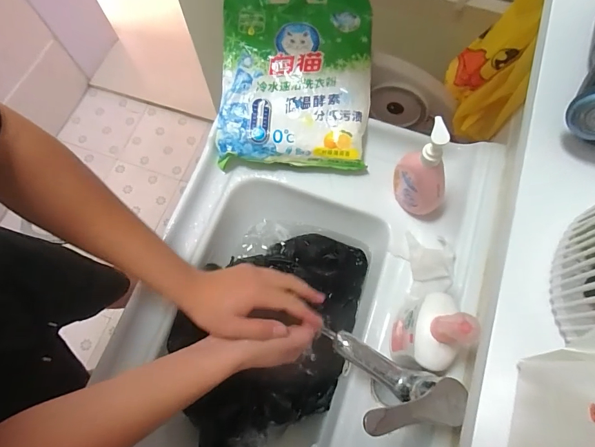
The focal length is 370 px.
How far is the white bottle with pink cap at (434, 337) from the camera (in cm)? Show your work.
Edges: (391, 332), (479, 332)
Actual size ≈ 11.1 cm
Apparent size = 479 - 391 = 88 px
Depth = focal length * actual size / apparent size = 370 * 11.1 / 88 = 46.7 cm
